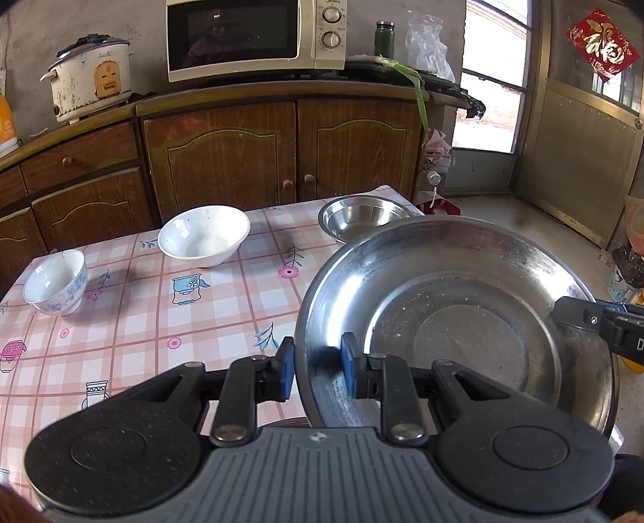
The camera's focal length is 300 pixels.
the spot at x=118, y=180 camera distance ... 60.4 centimeters
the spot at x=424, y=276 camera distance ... 20.8 centimeters
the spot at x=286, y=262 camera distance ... 47.8 centimeters
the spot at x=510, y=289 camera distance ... 19.1 centimeters
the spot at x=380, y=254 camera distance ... 20.5 centimeters
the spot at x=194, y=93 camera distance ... 54.2 centimeters
